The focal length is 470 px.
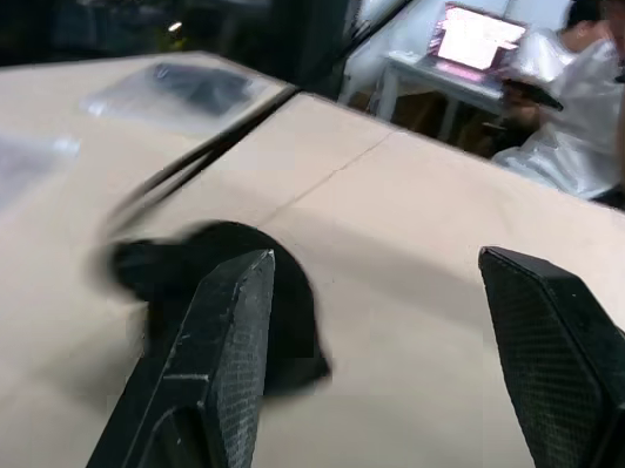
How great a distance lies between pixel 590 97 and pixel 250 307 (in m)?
1.134

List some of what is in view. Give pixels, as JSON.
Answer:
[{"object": "pouch", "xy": [294, 316]}, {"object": "seated person", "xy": [615, 97]}]

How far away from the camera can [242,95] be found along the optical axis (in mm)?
711

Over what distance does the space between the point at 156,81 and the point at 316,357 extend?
59.6 centimetres

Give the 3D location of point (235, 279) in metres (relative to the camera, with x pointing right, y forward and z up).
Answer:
(-0.013, 0.080, -0.008)

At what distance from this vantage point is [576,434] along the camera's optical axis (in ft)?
0.206

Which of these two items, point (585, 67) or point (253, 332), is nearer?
point (253, 332)

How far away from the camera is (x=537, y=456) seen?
75 millimetres

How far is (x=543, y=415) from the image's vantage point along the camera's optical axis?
7.1 centimetres

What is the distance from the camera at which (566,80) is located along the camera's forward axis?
1.047 m

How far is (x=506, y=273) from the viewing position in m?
0.087

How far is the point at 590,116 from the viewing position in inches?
38.39

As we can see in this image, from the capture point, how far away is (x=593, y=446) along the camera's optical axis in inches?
2.35

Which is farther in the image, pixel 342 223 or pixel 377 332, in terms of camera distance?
pixel 342 223

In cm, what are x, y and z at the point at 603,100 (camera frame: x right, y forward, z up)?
(62.2, 95.5, 28.7)

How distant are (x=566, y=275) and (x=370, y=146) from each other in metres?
0.611

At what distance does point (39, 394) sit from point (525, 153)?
3.449 ft

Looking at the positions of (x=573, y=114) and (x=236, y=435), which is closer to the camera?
(x=236, y=435)
